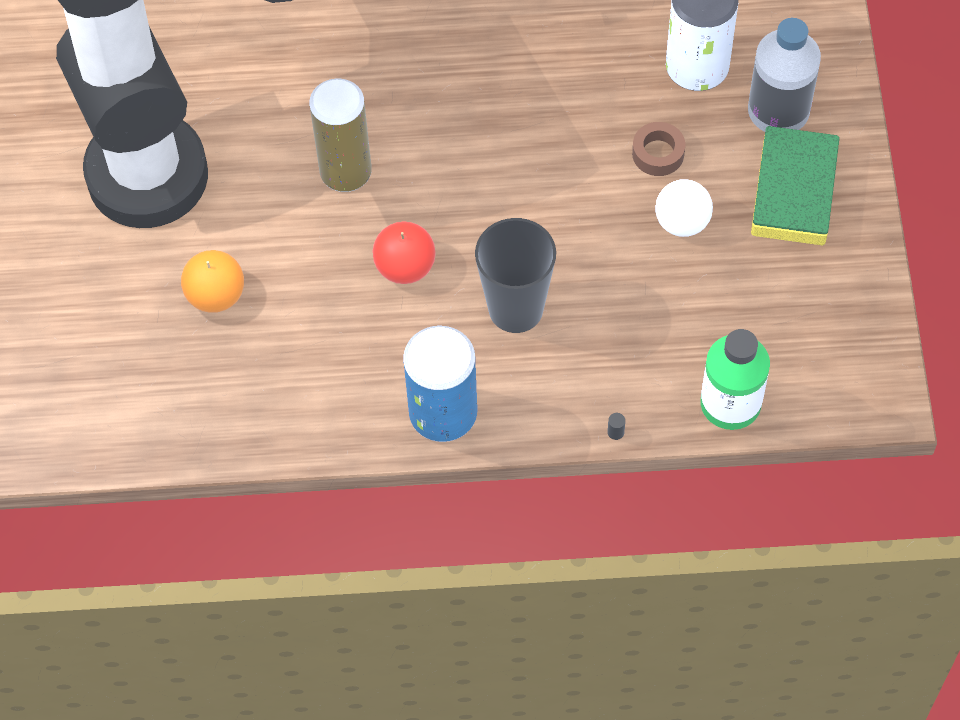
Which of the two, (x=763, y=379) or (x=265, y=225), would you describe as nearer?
(x=763, y=379)

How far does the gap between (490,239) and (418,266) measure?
89mm

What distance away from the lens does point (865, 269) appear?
7.600ft

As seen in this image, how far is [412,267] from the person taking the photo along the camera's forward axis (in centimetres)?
227.6

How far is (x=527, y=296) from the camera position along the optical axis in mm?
2208

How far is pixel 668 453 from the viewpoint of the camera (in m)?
2.230

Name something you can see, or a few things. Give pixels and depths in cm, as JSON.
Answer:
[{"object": "can", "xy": [341, 134], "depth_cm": 226.6}, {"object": "ball", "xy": [684, 208], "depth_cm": 229.0}]

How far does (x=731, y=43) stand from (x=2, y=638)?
0.933 metres

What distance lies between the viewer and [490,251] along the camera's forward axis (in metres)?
2.243

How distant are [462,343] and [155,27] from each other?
0.562 meters

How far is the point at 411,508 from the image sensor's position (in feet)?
9.610

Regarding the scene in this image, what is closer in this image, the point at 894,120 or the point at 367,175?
the point at 367,175

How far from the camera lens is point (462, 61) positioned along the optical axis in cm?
243.6

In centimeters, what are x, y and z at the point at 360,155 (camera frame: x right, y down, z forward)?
(-11.8, -20.3, 231.5)

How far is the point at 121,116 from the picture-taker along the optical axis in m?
2.178

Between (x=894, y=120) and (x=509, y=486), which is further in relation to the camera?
(x=894, y=120)

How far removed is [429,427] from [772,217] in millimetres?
407

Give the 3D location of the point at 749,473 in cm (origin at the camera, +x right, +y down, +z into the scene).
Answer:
(33.9, 14.3, 294.3)
